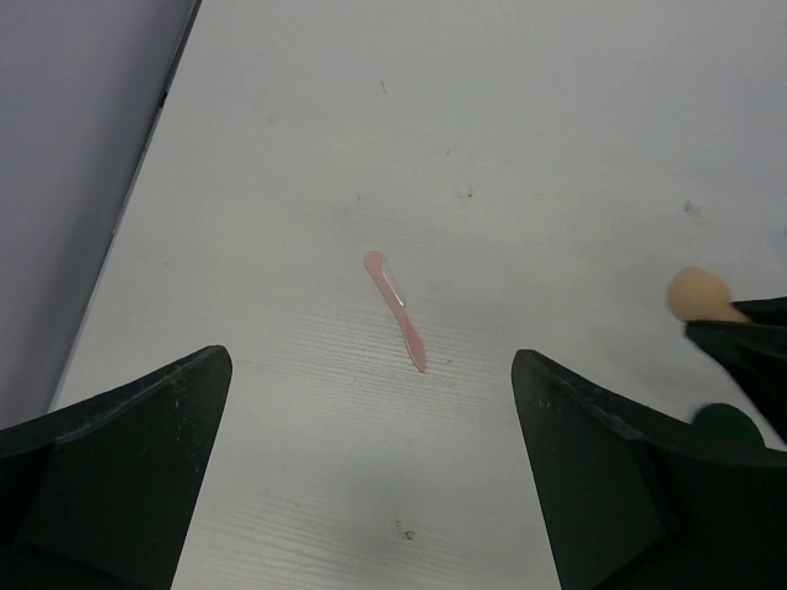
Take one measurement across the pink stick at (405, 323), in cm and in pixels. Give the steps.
Real span: about 10.3 cm
Edge pixels: (369, 251), (426, 365)
Span in the image = sqrt((426 - 369)^2 + (365 - 251)^2) = 127 px
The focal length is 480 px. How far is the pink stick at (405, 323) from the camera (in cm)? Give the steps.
Depth = focal length * real span / span in the image = 480 * 10.3 / 127 = 38.9 cm
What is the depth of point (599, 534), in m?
0.09
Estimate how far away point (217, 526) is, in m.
0.34
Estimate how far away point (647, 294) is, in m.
0.39
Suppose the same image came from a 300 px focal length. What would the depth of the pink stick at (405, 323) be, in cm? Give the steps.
Depth = focal length * real span / span in the image = 300 * 10.3 / 127 = 24.3 cm
